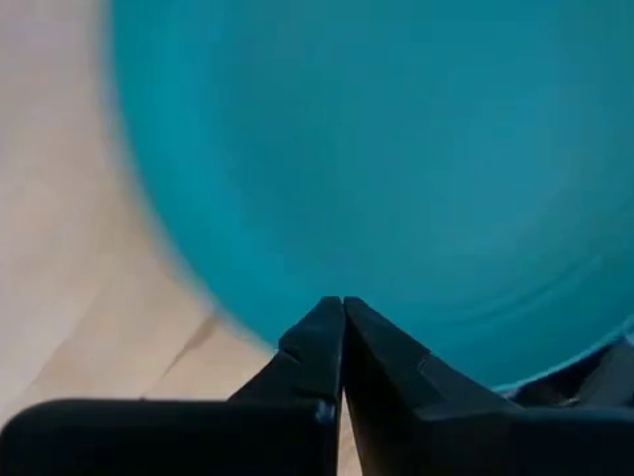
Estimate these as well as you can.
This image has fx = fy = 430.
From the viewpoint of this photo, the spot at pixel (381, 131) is 7.0 in away.
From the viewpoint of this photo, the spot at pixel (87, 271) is 6.4 in away.
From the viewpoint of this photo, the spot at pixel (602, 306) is 7.7 in away.
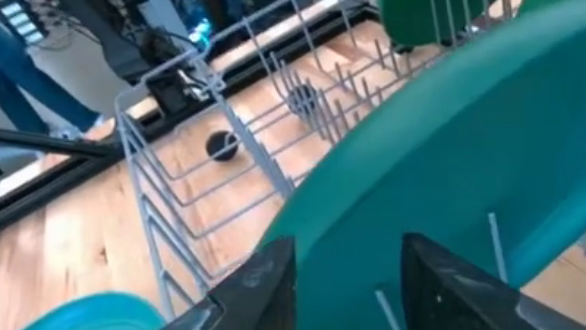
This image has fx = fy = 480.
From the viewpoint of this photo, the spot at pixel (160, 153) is 29.4 in away.
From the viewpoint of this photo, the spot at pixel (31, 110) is 94.9 in away.
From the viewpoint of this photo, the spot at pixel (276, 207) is 21.4 in away.
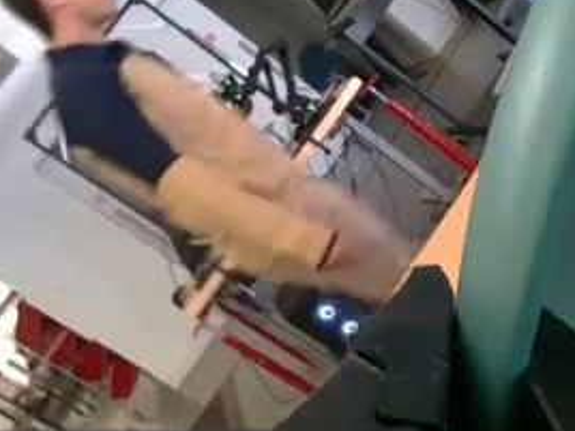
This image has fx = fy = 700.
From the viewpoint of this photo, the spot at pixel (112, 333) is 215.5 in away.
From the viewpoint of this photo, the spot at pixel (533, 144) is 2.7 in away.
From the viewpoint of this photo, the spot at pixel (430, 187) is 132.6 in away.
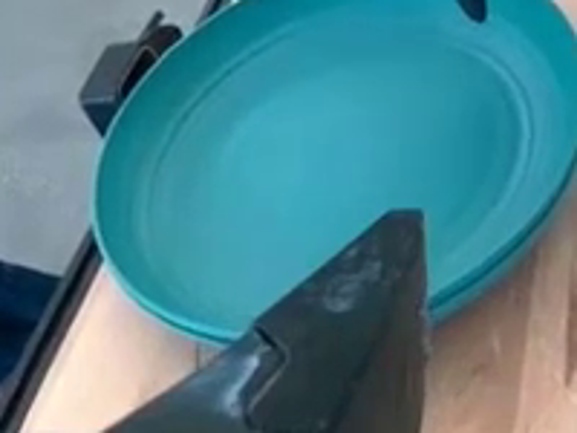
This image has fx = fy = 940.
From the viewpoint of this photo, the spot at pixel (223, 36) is 20.7 in away.
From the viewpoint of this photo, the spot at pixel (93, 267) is 20.4 in away.
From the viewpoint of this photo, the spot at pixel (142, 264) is 18.1 in away.
